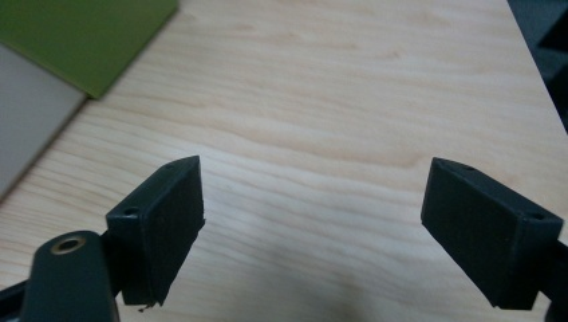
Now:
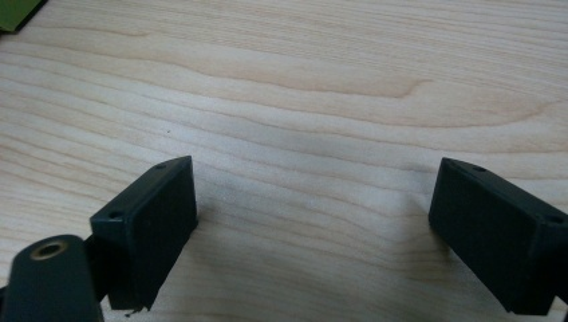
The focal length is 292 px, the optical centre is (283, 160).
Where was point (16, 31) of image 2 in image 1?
[100, 98]
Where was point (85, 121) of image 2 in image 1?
hidden
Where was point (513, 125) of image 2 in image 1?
hidden
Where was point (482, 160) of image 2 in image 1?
hidden
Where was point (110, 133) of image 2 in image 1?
hidden
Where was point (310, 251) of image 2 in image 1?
[346, 287]
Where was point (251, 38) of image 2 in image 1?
[289, 113]
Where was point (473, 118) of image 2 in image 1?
hidden
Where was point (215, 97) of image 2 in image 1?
[264, 160]
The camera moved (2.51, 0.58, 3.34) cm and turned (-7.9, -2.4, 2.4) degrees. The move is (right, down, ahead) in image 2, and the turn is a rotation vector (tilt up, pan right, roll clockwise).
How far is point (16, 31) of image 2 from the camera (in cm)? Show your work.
Same point in image 1: (100, 98)
Lens distortion: small
Without the rotation = (100, 98) rotated by (7.9, 2.4, -2.4) degrees = (107, 64)
Shift in x = 107 - 16 = 91 px
Pixels from centre = 107 - 283 = -176 px
Depth = (focal length * move right - pixels from centre * move ahead) / shift = (292 * 2.51 - (-176) * 3.34) / 91 = (732.92 - (-587.84)) / 91 = 1320.76 / 91 = 14.5 cm
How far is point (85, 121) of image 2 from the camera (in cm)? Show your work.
Same point in image 1: hidden, so can't triangulate
Depth ≈ 12.0 cm
